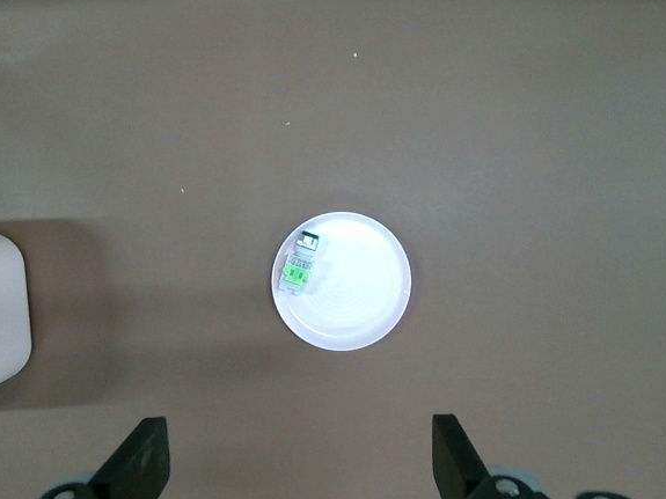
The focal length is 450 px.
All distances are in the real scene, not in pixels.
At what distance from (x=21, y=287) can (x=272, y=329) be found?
334 mm

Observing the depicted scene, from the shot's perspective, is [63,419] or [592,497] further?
[63,419]

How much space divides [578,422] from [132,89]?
0.76m

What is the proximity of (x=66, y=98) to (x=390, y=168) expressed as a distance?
444 millimetres

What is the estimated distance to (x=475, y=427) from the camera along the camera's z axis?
61.7 centimetres

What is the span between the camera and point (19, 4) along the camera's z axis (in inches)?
23.38

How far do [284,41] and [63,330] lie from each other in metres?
0.49

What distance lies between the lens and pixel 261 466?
2.010 feet

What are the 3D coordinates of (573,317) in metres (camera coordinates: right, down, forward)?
(0.333, 0.095, 0.616)

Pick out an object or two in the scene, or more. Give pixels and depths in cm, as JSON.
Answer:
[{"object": "pink plate", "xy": [351, 294], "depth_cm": 60.6}]

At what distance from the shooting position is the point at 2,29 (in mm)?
594

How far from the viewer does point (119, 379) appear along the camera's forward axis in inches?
23.89

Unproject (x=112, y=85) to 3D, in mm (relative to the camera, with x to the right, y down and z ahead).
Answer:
(-294, -220, 598)

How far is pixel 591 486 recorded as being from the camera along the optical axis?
2.040 feet

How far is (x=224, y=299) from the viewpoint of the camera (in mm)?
607

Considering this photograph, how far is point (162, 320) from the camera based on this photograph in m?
0.61

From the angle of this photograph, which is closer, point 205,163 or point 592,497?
point 592,497
